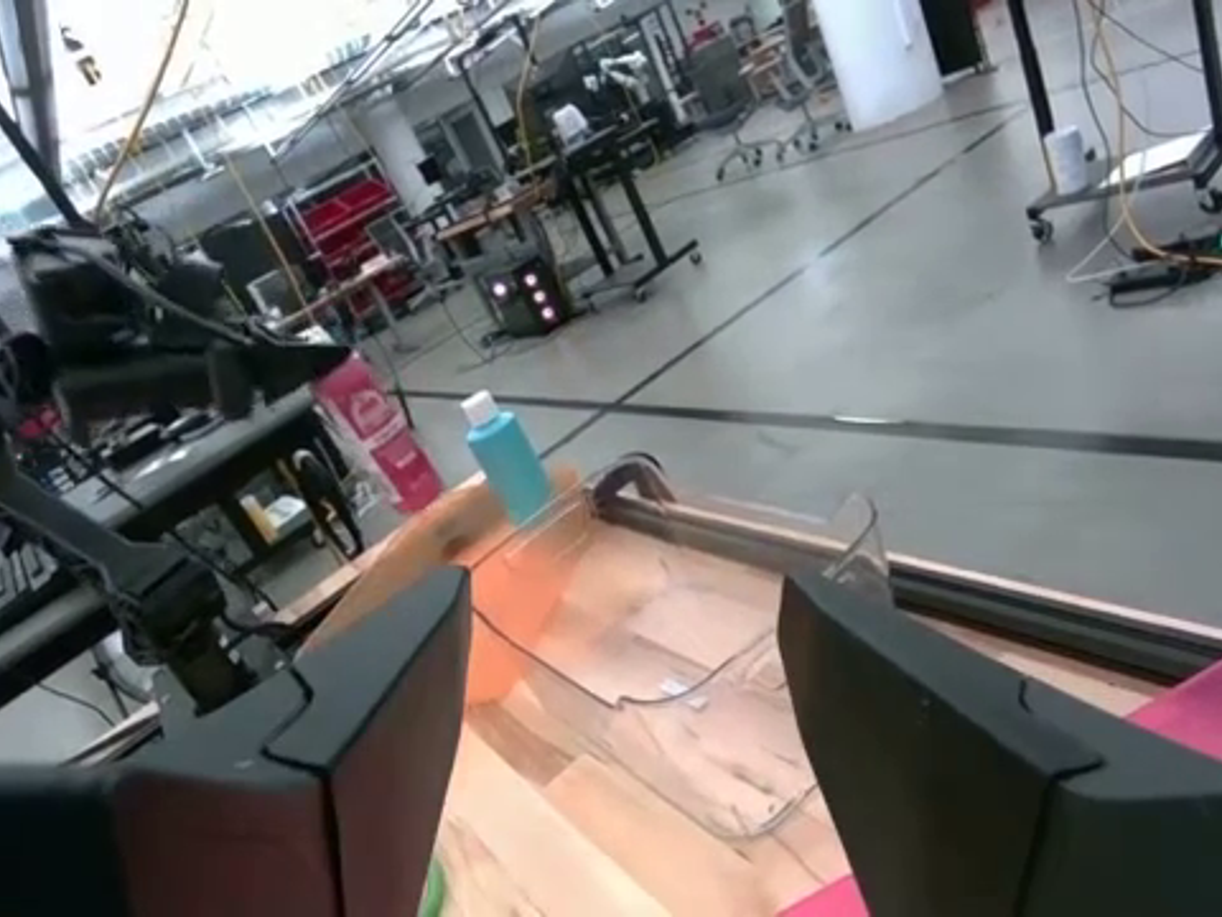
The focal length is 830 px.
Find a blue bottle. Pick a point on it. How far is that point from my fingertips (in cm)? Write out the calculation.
Where the fingertips would meet: at (632, 603), depth ≈ 10.9 cm
Blue bottle: at (507, 457), depth ≈ 73.7 cm
Ahead = object depth - fingertip depth = 73.7 - 10.9 = 62.8 cm
Right of the fingertips ≈ -5.0 cm
Down from the fingertips ≈ -2.3 cm
Distance = √(ahead² + right² + down²) = √(62.8² + (-5.0)² + (-2.3)²) = 63.0 cm
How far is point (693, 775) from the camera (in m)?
0.468
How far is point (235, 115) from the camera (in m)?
5.222
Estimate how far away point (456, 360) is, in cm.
562.7
